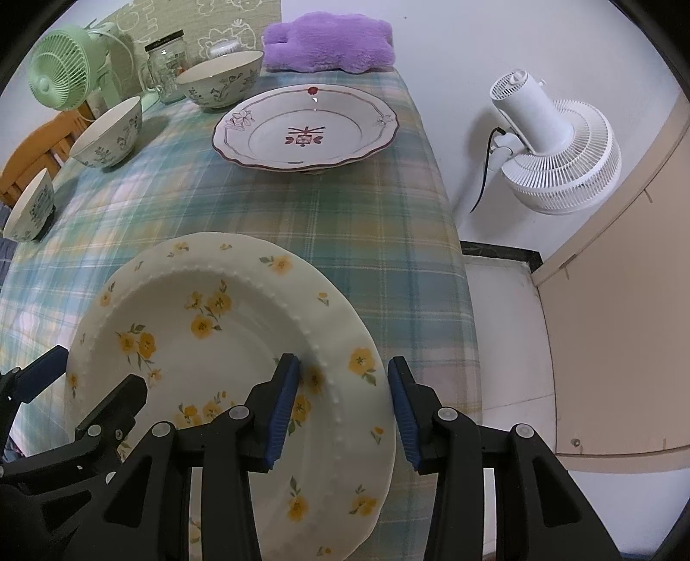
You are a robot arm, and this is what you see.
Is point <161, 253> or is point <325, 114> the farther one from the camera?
point <325, 114>
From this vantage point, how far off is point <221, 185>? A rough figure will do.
~209 millimetres
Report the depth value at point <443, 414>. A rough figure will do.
~76 millimetres
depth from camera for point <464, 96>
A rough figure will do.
~420 millimetres
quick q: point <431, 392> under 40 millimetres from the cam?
no
